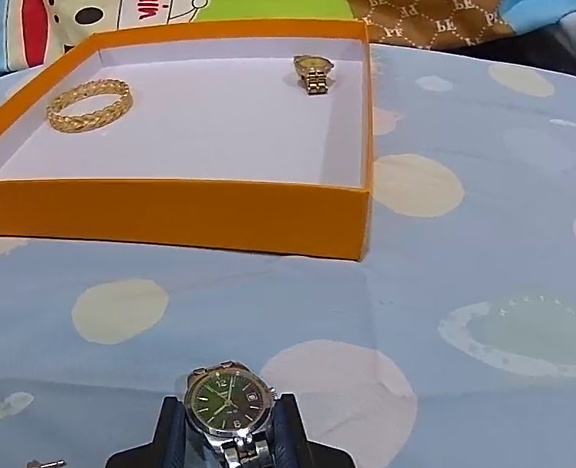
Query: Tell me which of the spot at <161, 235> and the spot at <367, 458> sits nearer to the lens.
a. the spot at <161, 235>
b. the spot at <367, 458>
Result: b. the spot at <367, 458>
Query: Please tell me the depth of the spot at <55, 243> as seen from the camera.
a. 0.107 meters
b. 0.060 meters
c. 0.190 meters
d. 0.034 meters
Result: c. 0.190 meters
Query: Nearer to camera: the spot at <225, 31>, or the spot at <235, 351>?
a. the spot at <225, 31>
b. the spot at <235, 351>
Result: b. the spot at <235, 351>
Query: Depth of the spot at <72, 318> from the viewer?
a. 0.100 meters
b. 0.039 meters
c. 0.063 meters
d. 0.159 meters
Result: d. 0.159 meters
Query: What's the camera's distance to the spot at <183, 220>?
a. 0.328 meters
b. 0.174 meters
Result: b. 0.174 meters
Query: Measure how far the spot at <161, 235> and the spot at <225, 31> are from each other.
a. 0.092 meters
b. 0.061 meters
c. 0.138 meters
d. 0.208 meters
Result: d. 0.208 meters
